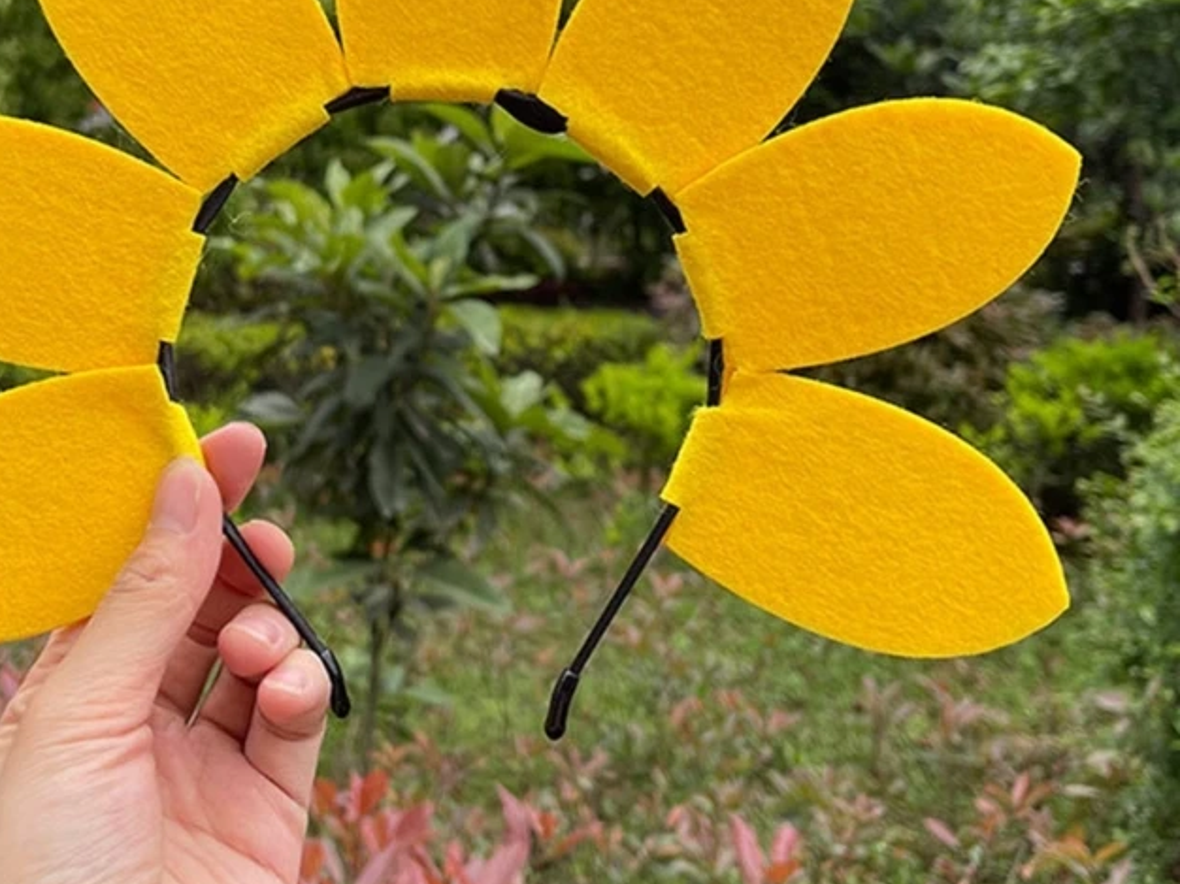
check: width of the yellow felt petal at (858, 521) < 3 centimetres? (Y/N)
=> N
